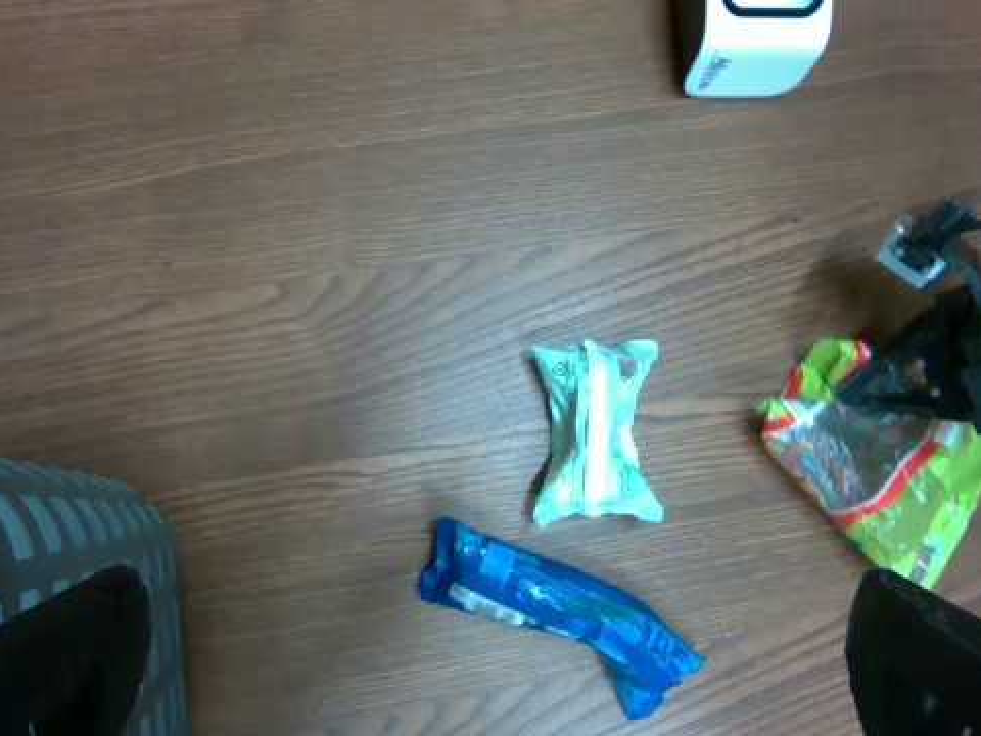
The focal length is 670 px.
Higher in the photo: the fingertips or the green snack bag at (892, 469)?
The green snack bag at (892, 469) is higher in the photo.
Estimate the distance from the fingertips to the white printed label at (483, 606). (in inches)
Around 12.8 inches, I'd say.
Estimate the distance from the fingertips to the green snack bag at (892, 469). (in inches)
Around 17.1 inches, I'd say.
